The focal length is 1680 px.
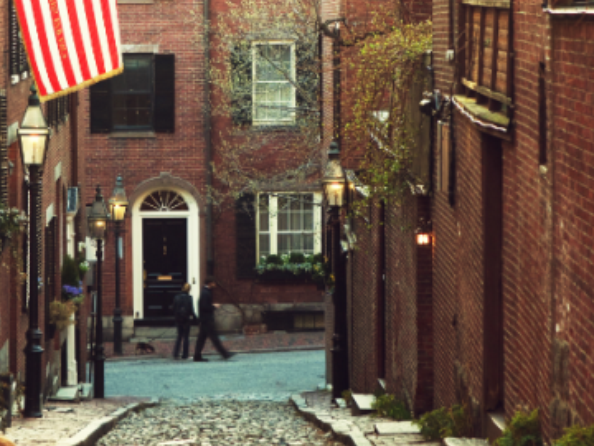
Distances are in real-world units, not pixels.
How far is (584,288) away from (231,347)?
28481 mm

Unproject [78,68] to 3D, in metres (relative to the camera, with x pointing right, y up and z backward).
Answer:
(-2.37, 1.67, -18.07)

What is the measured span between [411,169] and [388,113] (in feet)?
4.98

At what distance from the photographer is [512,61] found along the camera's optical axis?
13390 mm

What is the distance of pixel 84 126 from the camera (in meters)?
39.3

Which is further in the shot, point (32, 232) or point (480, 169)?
point (32, 232)

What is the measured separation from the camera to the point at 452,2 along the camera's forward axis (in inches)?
657

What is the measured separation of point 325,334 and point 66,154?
6.97m

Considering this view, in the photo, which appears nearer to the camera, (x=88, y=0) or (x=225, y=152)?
(x=88, y=0)

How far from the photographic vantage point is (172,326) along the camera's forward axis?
41.2 m

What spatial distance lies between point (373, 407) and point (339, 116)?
5.91 meters

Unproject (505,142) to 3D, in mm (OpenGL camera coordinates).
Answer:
(1694, 651, -13724)

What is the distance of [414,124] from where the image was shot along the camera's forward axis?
20.0 m

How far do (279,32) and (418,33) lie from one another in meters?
18.5

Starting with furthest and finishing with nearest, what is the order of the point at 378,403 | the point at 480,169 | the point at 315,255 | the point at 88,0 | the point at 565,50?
1. the point at 315,255
2. the point at 378,403
3. the point at 88,0
4. the point at 480,169
5. the point at 565,50

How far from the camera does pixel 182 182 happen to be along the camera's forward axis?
40622 mm

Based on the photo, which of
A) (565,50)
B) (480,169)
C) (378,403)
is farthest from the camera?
(378,403)

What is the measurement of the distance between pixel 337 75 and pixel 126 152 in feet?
44.8

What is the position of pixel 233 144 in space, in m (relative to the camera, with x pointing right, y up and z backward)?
(-1.54, 1.90, -40.49)

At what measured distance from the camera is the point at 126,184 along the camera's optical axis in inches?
1606

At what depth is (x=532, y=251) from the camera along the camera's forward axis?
40.9 feet

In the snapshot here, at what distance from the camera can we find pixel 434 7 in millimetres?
18203

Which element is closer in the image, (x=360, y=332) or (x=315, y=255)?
(x=360, y=332)
